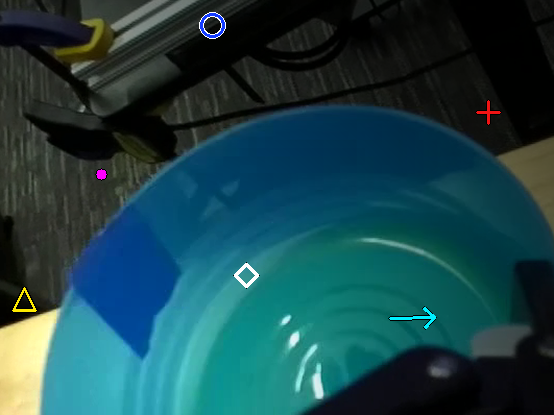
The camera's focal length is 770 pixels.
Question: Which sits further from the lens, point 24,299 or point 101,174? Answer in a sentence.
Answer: The more distant is point 101,174.

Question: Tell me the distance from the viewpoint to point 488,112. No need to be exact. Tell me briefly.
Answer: About 142 centimeters.

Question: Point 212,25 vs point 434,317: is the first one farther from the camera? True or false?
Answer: true

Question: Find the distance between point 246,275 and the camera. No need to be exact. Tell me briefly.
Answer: Approximately 22 centimeters.

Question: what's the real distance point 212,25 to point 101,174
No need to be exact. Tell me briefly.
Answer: Roughly 146 centimeters in a straight line.

